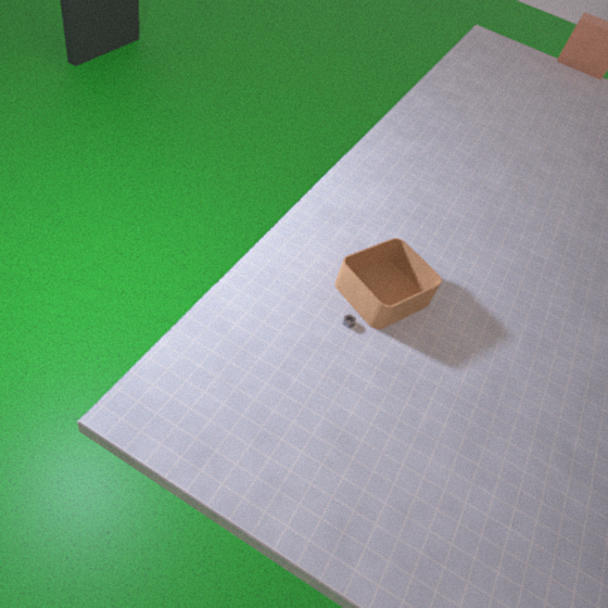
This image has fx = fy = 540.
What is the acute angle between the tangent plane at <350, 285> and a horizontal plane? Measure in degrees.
90

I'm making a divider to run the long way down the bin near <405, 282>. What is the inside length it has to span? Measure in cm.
13.4

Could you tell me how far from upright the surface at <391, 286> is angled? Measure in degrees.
90

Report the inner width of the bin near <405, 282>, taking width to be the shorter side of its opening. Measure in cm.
11.6

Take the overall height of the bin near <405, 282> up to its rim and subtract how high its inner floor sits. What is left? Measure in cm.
5.5

